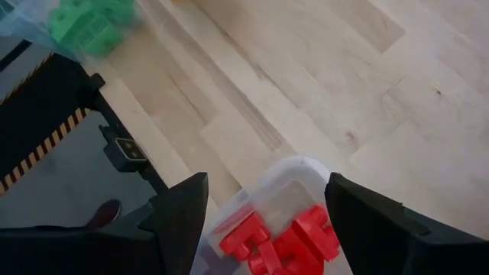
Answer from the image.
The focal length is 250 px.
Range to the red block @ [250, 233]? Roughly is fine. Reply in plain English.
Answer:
Seen from the camera, the red block @ [250, 233] lies at a depth of 33 centimeters.
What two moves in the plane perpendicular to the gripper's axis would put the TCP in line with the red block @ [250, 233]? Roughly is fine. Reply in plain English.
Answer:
In the plane normal to the approach direction, the tool must move to align with the red block @ [250, 233] by 1 centimeter left and 18 centimeters down.
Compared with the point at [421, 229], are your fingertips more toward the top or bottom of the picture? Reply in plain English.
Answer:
The fingertips are closer to the top edge than the point at [421, 229].
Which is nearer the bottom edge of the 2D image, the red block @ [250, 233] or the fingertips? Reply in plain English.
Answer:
The red block @ [250, 233] is closer to the bottom edge than the fingertips.
